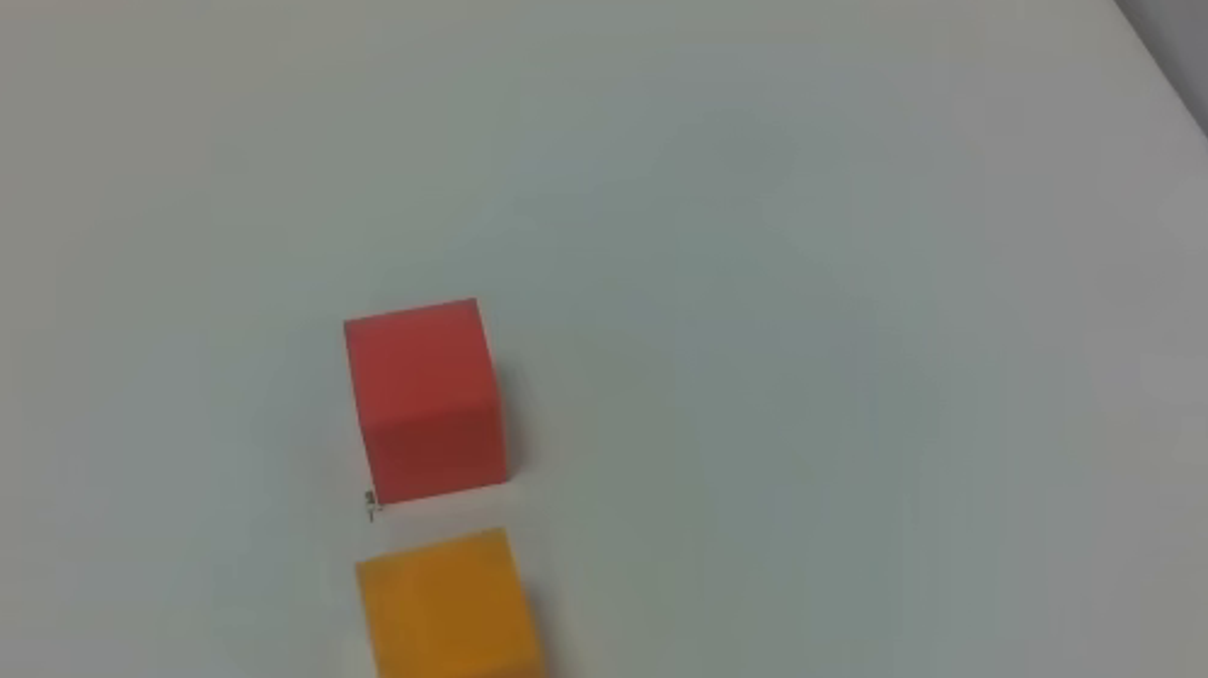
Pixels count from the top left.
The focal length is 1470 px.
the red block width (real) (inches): 1.6
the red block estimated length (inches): 2.2
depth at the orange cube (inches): 14.7
